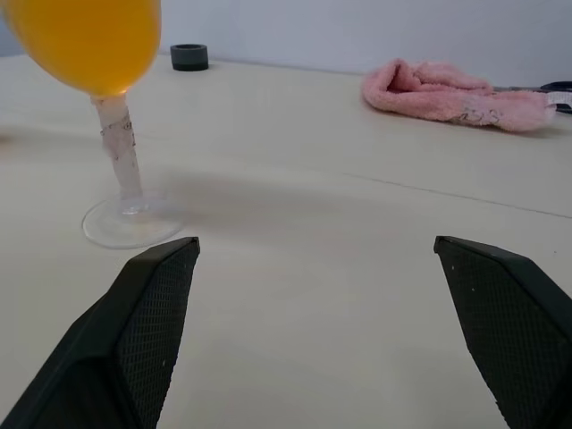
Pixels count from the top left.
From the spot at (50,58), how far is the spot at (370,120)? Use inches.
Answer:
That's roughly 14 inches.
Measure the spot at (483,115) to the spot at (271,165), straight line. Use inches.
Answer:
Roughly 11 inches.
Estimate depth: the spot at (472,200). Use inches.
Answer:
That's 11 inches.
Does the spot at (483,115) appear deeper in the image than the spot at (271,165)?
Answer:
Yep
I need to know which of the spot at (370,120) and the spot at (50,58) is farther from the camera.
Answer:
It would be the spot at (370,120).
